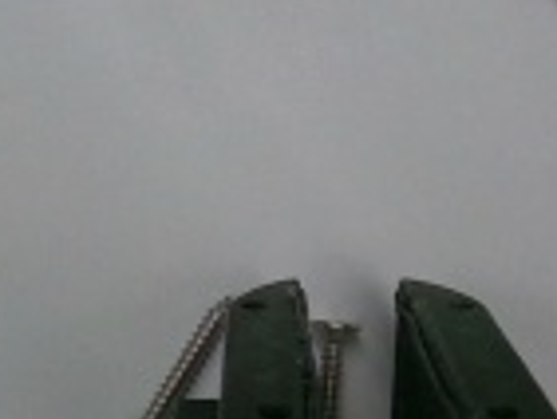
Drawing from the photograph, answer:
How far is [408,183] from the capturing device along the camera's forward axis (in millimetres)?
118

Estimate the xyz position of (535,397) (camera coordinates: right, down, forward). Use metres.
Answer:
(0.023, 0.017, 0.074)

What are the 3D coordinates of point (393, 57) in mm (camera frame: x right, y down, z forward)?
(16, -21, 122)

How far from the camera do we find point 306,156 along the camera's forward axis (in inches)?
4.69

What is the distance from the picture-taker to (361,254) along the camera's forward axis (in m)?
0.116

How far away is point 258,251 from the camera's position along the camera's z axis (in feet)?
0.382

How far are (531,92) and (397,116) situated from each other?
0.019m

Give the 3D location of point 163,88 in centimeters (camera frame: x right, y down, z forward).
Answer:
(-1.6, -1.7, 12.2)

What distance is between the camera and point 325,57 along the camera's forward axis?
122mm

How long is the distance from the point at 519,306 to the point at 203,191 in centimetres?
4.5

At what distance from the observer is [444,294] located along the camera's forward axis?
3.75 inches

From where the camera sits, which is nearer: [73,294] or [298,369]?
[298,369]

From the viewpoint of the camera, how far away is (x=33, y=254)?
0.386 feet

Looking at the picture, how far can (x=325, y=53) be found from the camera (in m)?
0.122

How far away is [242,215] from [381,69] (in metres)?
0.028

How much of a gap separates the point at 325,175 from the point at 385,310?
2.0cm

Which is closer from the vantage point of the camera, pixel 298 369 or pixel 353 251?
pixel 298 369

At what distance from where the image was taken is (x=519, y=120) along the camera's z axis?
11.9 centimetres

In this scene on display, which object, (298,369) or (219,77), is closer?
(298,369)

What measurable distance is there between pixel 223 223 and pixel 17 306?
1.19 inches

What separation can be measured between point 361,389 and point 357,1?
0.177ft
